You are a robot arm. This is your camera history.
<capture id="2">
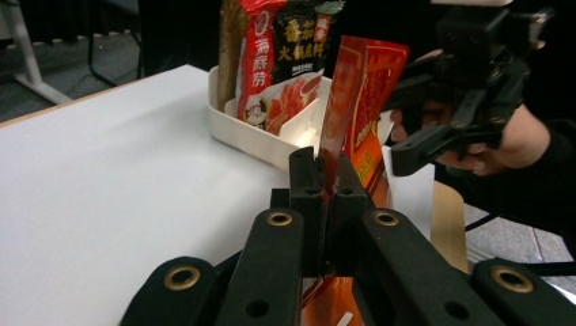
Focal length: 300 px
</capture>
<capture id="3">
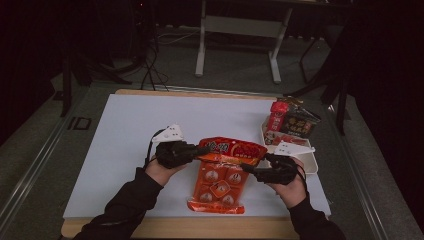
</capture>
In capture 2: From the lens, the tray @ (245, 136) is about 37.9 cm away.
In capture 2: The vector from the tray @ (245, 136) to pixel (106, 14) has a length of 231.4 cm.
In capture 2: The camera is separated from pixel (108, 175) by 32.0 cm.
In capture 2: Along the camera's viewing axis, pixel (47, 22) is 182.1 cm out.
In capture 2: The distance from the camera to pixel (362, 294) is 7.5 cm.
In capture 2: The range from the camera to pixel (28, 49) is 138.5 cm.
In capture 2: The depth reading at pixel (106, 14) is 205.9 cm.
